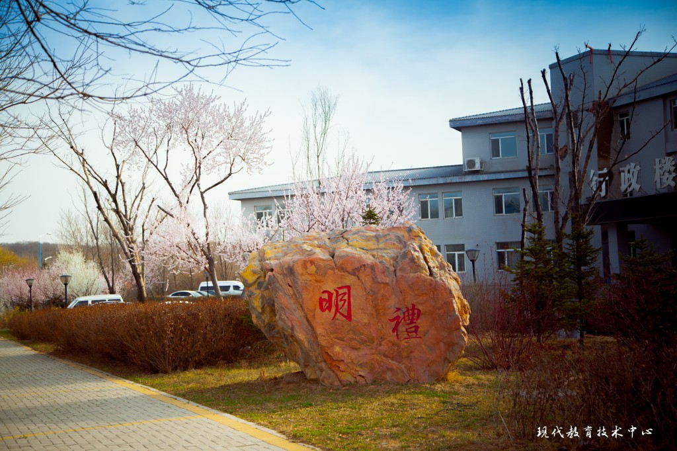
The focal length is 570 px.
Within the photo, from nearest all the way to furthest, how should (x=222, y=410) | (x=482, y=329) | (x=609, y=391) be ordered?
(x=609, y=391) → (x=222, y=410) → (x=482, y=329)

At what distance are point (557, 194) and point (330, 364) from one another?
10587mm

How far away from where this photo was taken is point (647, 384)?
4820 millimetres

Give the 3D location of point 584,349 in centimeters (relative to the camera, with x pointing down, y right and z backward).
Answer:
(246, 489, -1136)

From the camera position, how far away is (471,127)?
2952cm

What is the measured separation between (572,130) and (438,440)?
43.0 feet

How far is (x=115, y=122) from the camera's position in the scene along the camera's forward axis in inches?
793

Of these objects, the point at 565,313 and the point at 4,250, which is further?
the point at 4,250

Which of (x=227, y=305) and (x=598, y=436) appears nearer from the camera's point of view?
(x=598, y=436)

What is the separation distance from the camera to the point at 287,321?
9336 mm

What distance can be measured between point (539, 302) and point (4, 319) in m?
30.0

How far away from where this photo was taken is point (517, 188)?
1126 inches

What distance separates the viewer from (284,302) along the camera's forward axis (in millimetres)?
9367

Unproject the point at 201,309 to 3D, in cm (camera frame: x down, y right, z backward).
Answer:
(182, -294, -1231)

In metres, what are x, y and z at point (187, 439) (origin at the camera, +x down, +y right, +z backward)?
(2.39, -1.69, -6.39)

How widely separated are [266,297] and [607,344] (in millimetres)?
6297

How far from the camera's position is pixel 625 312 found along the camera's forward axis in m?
9.62

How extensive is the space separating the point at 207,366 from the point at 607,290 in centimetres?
872

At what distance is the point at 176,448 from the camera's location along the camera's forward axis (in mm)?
6016

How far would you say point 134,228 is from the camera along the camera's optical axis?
2377cm

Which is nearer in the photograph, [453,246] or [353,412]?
[353,412]

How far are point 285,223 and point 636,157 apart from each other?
560 inches

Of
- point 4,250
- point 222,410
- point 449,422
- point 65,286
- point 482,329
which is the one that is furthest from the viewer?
point 4,250
